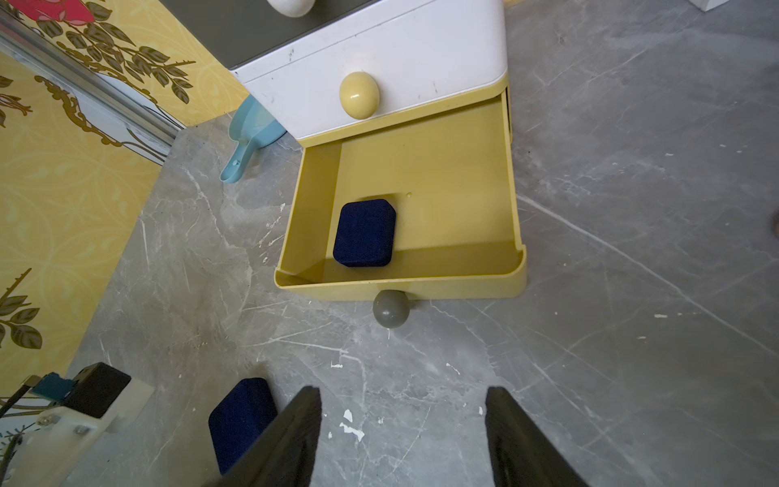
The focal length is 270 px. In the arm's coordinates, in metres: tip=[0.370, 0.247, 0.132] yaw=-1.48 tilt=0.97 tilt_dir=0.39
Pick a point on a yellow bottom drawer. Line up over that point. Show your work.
Yellow bottom drawer: at (434, 163)
Going straight down, the gripper lands at: (466, 394)
Gap right in the image ≈ -0.012 m
Gap up in the image ≈ 0.193 m
Image right, in the arm's axes = (cos(yaw), sin(yaw)) = (cos(-1.48), sin(-1.48)) = (0.091, -0.996)
Image up, in the arm's axes = (-sin(yaw), cos(yaw)) = (0.996, 0.091)
Move = gap right × image right + gap up × image up = -0.012 × (0.091, -0.996) + 0.193 × (0.996, 0.091) = (0.191, 0.030) m
Goal = tip + move = (0.370, 0.247) + (0.191, 0.030) = (0.561, 0.277) m
Length of the move = √(0.191² + 0.030²) = 0.193 m
Lined up already (within 0.02 m)? 0.193 ≥ 0.02, so no
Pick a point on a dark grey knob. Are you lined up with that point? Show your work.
Dark grey knob: at (390, 303)
Going straight down, the gripper lands at: (466, 394)
Gap right in the image ≈ -0.042 m
Gap up in the image ≈ 0.055 m
Image right, in the arm's axes = (cos(yaw), sin(yaw)) = (cos(-1.48), sin(-1.48)) = (0.091, -0.996)
Image up, in the arm's axes = (-sin(yaw), cos(yaw)) = (0.996, 0.091)
Move = gap right × image right + gap up × image up = -0.042 × (0.091, -0.996) + 0.055 × (0.996, 0.091) = (0.051, 0.047) m
Goal = tip + move = (0.370, 0.247) + (0.051, 0.047) = (0.421, 0.294) m
Length of the move = √(0.051² + 0.047²) = 0.069 m
Lined up (within 0.02 m)? 0.069 ≥ 0.02, so no
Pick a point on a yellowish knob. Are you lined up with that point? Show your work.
Yellowish knob: at (358, 85)
Going straight down, the gripper lands at: (466, 394)
Gap right in the image ≈ -0.033 m
Gap up in the image ≈ 0.174 m
Image right, in the arm's axes = (cos(yaw), sin(yaw)) = (cos(-1.48), sin(-1.48)) = (0.091, -0.996)
Image up, in the arm's axes = (-sin(yaw), cos(yaw)) = (0.996, 0.091)
Move = gap right × image right + gap up × image up = -0.033 × (0.091, -0.996) + 0.174 × (0.996, 0.091) = (0.170, 0.049) m
Goal = tip + move = (0.370, 0.247) + (0.170, 0.049) = (0.540, 0.296) m
Length of the move = √(0.170² + 0.049²) = 0.177 m
Lined up (within 0.02 m)? 0.177 ≥ 0.02, so no
